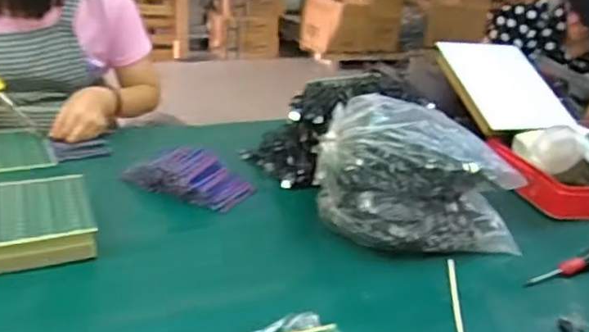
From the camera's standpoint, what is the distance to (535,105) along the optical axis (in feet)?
3.99

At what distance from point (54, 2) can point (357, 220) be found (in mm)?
618

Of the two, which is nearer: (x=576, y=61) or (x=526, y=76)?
(x=526, y=76)

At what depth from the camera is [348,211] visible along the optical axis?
83.6cm

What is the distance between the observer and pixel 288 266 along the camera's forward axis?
871 millimetres

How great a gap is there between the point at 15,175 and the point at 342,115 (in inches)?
21.27

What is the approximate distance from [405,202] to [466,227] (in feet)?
0.36

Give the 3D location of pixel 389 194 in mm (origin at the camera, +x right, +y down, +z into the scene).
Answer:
(135, 40, 804)

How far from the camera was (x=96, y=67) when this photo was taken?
122.4 centimetres

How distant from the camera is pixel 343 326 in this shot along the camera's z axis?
0.77 meters

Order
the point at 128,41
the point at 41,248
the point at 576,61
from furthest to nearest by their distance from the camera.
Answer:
the point at 576,61
the point at 128,41
the point at 41,248

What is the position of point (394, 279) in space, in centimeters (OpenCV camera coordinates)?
(14.5, 16.4, 82.3)

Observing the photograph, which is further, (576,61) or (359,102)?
(576,61)

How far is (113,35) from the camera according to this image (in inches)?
46.39

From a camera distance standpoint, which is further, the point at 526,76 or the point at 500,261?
the point at 526,76

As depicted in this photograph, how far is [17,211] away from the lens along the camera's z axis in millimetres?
757

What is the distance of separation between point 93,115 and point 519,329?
80.2 centimetres

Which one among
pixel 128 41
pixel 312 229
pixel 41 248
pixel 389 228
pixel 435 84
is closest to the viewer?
pixel 41 248

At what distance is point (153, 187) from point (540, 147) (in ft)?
2.21

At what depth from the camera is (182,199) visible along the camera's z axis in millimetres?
917

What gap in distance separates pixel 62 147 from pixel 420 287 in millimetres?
679

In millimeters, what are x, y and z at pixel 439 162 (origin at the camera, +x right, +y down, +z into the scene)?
(200, -4, 782)

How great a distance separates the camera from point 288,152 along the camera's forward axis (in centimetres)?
100.5
